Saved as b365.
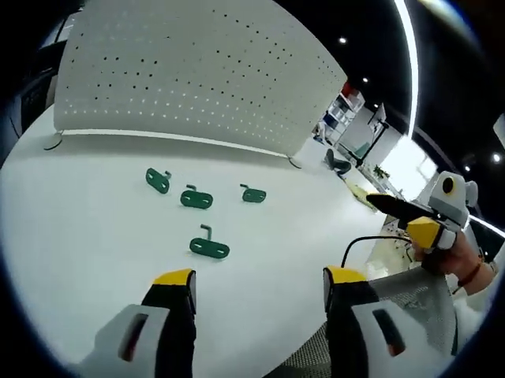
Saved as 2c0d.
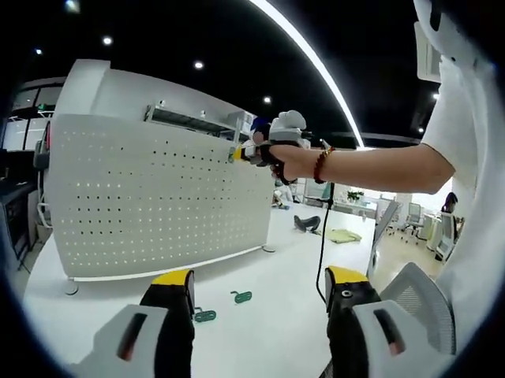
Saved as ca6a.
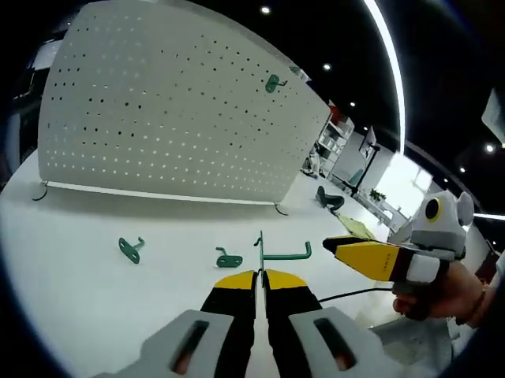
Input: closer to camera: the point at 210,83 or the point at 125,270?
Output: The point at 125,270.
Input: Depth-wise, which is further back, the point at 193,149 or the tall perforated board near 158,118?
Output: The point at 193,149.
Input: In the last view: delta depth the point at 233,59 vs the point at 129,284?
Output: ~0.092 metres.
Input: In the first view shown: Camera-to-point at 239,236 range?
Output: ~0.220 metres.
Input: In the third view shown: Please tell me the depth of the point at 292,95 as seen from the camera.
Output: ~0.347 metres.
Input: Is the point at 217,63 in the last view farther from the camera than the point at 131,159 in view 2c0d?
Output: No.
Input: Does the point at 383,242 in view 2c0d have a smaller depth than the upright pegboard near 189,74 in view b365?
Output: No.
